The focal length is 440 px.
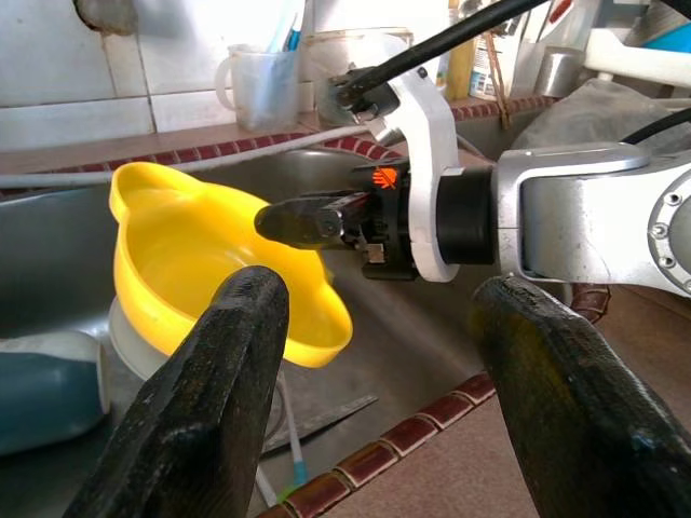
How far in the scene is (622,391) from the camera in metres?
0.062

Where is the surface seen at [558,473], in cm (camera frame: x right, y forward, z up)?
(3.3, 6.7, -3.4)

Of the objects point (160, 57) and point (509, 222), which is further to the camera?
point (160, 57)

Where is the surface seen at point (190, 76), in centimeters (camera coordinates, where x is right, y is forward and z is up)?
(-16.1, 44.3, 18.4)

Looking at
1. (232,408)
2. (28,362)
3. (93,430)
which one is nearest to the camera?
(232,408)

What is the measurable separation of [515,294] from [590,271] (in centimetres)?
10.1

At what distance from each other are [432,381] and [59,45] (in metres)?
0.432

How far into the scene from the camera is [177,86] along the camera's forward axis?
0.441m

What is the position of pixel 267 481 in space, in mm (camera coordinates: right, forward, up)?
(-56, 298, -155)

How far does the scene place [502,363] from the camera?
8.7cm

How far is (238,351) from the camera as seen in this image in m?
0.069

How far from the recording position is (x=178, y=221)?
257mm

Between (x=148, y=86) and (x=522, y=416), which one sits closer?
(x=522, y=416)

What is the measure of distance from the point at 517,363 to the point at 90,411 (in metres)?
0.318

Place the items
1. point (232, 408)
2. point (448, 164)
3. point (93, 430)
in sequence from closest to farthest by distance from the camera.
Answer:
point (232, 408) < point (448, 164) < point (93, 430)

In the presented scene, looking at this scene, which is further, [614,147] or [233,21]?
[233,21]

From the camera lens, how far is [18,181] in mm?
325

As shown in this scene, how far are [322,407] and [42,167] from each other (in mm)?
303

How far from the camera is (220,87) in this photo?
0.462 meters

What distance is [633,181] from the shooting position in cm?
15.8

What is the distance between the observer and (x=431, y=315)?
41.6cm

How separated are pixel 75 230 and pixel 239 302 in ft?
1.119

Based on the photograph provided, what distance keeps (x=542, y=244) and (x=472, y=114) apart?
47.4cm
